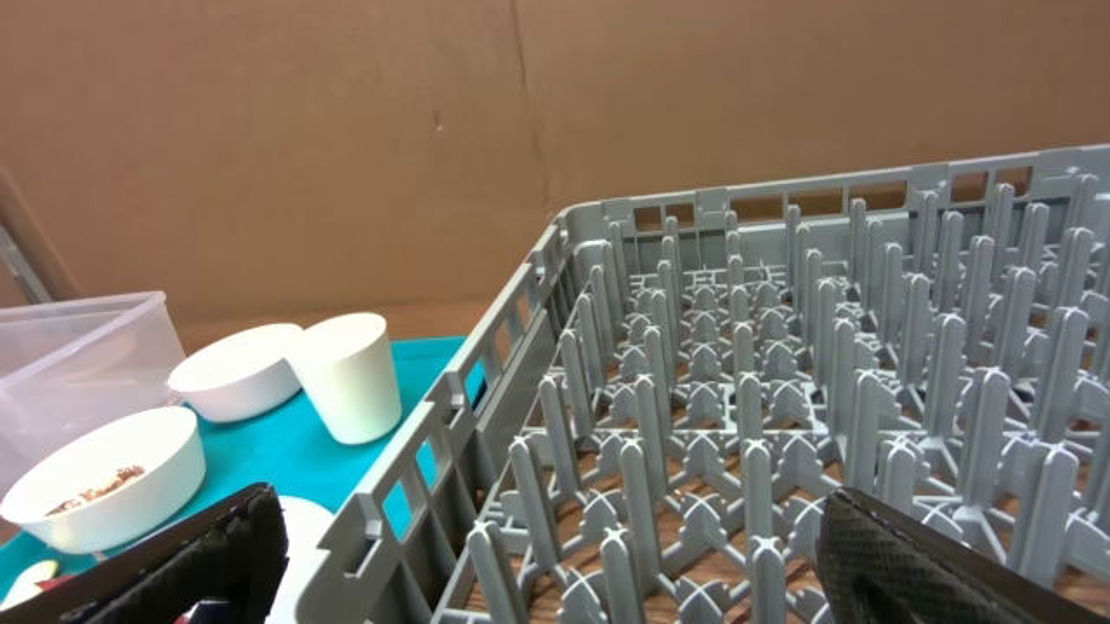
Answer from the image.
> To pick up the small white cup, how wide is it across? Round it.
7 cm
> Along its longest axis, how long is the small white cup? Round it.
10 cm
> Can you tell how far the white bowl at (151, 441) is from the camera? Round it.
45 cm
